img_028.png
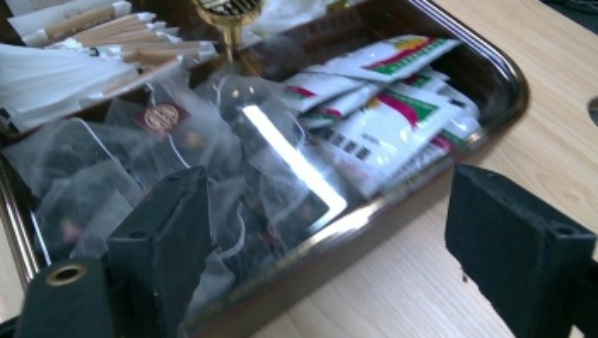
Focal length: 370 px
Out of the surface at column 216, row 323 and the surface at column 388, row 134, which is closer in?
the surface at column 216, row 323
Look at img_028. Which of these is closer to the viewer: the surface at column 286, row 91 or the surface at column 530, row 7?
the surface at column 286, row 91
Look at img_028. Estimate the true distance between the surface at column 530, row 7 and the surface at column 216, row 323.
about 40.0 centimetres
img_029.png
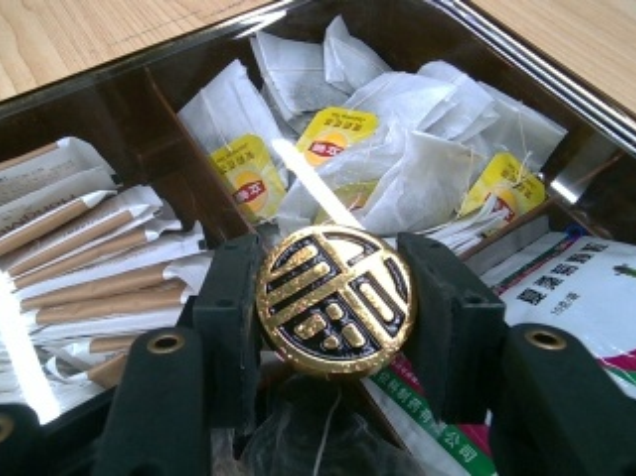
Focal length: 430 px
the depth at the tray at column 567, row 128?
about 16.6 centimetres
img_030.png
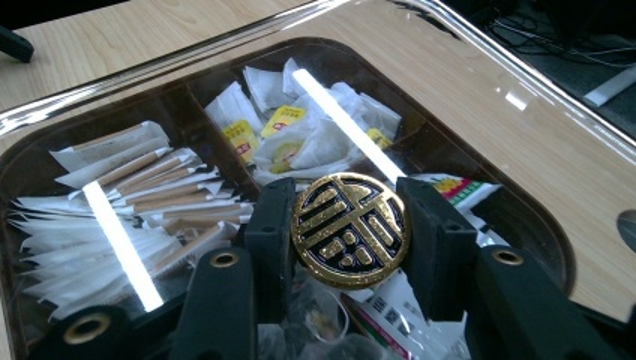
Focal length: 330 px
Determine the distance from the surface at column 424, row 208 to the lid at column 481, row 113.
about 28.5 centimetres
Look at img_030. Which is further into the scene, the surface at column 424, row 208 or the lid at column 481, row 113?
the lid at column 481, row 113
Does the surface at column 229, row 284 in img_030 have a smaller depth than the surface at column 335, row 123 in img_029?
yep
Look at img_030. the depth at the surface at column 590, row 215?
about 26.1 centimetres
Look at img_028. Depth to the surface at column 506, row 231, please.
about 7.7 centimetres
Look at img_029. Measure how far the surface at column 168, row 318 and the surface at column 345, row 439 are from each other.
about 5.7 centimetres
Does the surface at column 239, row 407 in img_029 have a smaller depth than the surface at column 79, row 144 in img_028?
yep
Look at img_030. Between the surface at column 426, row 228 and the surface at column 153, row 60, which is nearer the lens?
the surface at column 426, row 228
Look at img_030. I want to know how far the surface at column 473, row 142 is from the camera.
about 30.0 centimetres
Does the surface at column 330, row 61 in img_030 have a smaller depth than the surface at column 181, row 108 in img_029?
nope
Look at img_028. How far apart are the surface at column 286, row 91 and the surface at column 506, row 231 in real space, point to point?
about 13.5 centimetres
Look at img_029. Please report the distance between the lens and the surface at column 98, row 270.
about 13.4 centimetres
